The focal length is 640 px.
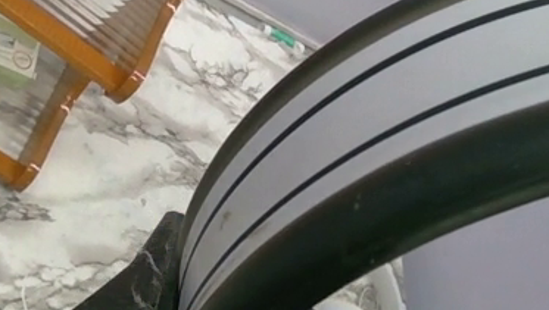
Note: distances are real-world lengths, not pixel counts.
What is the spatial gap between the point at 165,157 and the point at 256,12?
29.0 centimetres

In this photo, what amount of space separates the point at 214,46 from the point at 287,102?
719 mm

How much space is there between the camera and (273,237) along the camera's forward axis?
0.075 meters

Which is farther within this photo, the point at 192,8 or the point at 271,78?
the point at 271,78

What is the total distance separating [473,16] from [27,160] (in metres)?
0.513

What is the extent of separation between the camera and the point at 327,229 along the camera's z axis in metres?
0.070

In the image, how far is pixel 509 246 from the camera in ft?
2.915

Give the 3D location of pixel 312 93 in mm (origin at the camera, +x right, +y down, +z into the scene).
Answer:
(5, -8, 88)

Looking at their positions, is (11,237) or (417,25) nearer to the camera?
(417,25)

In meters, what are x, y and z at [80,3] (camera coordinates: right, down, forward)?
(-0.147, -0.115, 0.472)

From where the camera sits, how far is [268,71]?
0.859m

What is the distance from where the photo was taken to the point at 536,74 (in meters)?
0.067

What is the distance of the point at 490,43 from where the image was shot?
0.073m

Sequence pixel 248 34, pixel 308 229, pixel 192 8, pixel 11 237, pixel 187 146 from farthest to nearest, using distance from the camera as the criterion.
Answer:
pixel 248 34
pixel 192 8
pixel 187 146
pixel 11 237
pixel 308 229

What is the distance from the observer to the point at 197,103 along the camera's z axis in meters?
0.745

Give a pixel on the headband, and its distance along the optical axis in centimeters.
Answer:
(493, 81), 6.9 centimeters

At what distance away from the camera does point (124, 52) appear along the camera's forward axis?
1.562 ft
